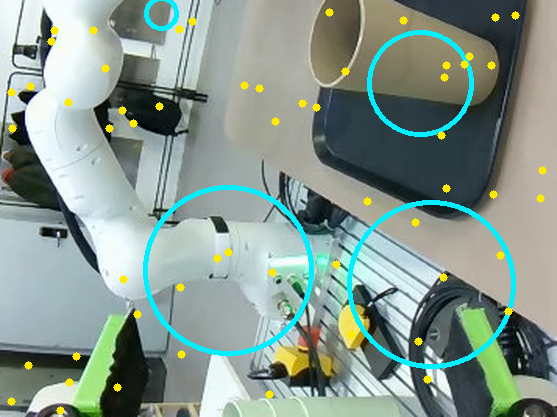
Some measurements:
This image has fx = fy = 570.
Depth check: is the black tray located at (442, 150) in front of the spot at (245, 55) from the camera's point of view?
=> yes
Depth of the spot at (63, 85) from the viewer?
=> 74.8 cm
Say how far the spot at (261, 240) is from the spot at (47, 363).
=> 440.3 cm
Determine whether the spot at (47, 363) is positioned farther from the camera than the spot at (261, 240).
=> yes
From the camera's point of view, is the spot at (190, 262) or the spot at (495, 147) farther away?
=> the spot at (190, 262)
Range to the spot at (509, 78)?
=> 45.1 cm
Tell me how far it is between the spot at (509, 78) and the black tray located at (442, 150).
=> 11.6 cm
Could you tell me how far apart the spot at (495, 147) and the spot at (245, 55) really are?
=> 70.6 cm
